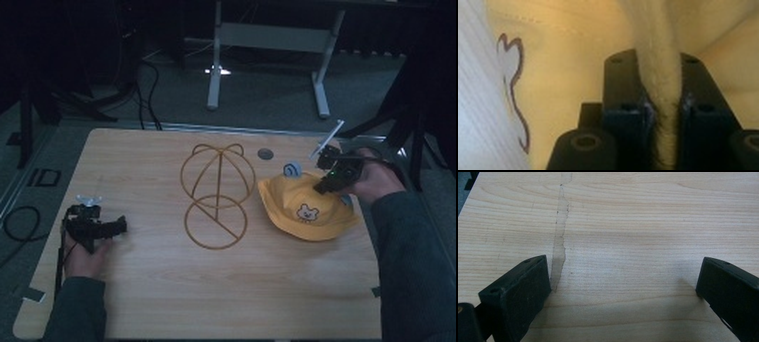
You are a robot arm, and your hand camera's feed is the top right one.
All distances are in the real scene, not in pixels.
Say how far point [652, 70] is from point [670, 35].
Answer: 9 mm
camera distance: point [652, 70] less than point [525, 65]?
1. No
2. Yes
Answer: 2
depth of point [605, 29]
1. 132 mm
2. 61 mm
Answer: 1
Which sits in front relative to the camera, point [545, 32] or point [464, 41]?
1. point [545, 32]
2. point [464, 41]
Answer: 1
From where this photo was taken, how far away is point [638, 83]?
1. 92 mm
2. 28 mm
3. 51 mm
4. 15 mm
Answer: 1
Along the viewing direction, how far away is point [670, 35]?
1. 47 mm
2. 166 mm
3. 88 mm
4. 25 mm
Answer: 3
